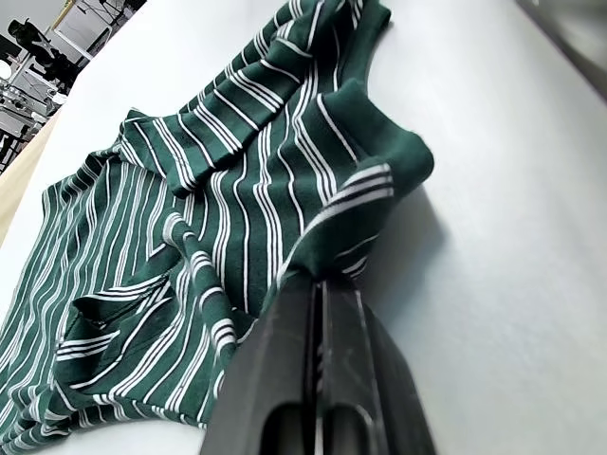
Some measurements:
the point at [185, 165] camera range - 8 in.
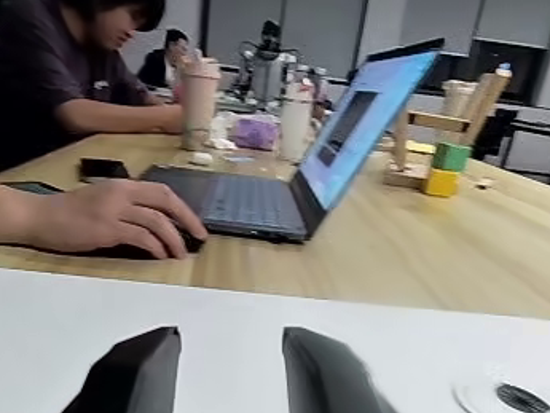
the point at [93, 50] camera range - 42 in.
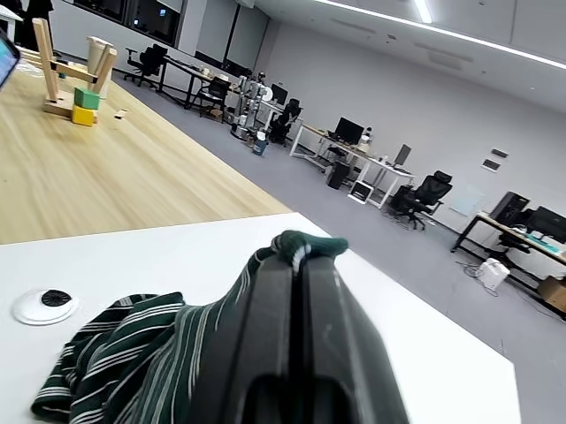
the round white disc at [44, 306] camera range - 12 in.
